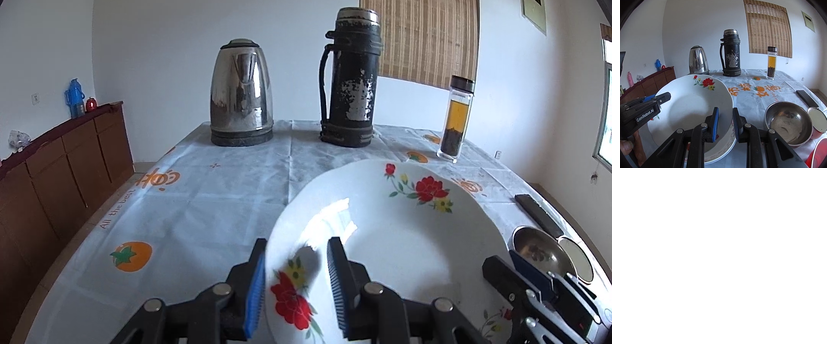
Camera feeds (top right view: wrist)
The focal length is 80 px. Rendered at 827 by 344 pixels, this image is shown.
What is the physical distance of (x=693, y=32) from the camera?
1.611m

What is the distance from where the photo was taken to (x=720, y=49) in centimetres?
53.0

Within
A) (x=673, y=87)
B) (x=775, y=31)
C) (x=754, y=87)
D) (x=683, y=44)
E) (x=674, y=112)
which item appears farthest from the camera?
(x=683, y=44)

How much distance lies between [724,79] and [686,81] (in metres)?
0.344

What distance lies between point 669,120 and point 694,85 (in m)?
0.100

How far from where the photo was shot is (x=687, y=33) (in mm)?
1637

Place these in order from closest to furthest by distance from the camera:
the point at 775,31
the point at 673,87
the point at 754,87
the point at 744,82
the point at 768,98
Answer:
the point at 673,87
the point at 768,98
the point at 754,87
the point at 744,82
the point at 775,31

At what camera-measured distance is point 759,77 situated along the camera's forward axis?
507 mm

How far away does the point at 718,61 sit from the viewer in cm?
180.9

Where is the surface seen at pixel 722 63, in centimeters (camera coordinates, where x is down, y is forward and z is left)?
(-15.1, 57.3, 1.0)

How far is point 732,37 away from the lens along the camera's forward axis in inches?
17.66

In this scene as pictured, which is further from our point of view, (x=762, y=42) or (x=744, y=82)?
(x=762, y=42)

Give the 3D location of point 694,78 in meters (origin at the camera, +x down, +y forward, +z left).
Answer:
(-0.014, 0.184, 0.068)

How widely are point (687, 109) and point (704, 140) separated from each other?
112 millimetres

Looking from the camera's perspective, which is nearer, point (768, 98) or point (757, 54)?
point (768, 98)

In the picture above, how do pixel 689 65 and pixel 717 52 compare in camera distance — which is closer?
pixel 689 65

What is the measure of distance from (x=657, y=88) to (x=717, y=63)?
1.648 meters

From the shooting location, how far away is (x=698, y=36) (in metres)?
1.631

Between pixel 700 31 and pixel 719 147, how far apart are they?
2.087m

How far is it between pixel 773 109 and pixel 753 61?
1737 mm

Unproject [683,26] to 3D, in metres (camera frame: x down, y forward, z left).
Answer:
(-1.577, 1.558, 1.088)

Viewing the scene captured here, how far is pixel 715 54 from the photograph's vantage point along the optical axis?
1.765m

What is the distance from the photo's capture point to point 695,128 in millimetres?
66
